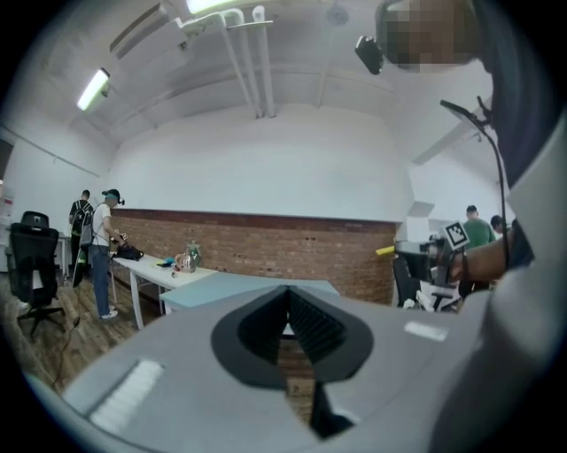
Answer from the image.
Could you estimate how far the spot at (x=309, y=135) is from the camera (m)? Leave out the unit. -> 1.45
I'd like the distance from the camera to the spot at (x=376, y=146). Report lengths in m. Leave out the unit. -> 1.43
How far back from the lens is the spot at (x=395, y=190) (m)? Leave out the unit. -> 1.34
Distance of the spot at (x=201, y=162) from the lens (m)? Leave out the unit. -> 1.44
The spot at (x=368, y=298): less than 1 m from camera? -> No.
Checking: how far is the spot at (x=385, y=163) from my camera right now (m)? Leave out the unit. -> 1.39
What's the range from the camera to the spot at (x=173, y=186) (m)? Leave out the unit. -> 1.41
